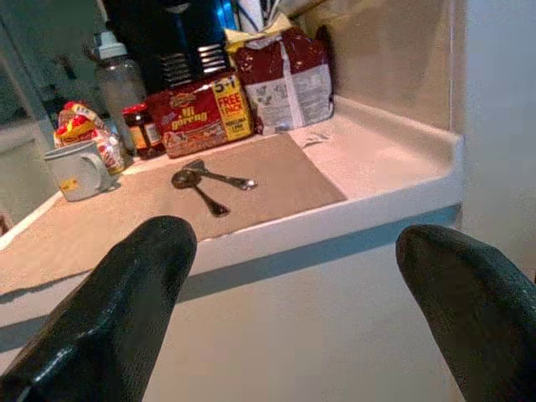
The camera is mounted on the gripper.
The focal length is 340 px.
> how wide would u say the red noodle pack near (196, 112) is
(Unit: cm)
12
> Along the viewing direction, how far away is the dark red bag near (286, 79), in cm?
61
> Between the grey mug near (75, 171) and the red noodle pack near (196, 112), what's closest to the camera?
grey mug
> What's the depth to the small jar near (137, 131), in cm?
69
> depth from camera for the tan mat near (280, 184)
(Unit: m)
0.42
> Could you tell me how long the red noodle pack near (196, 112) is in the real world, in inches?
7
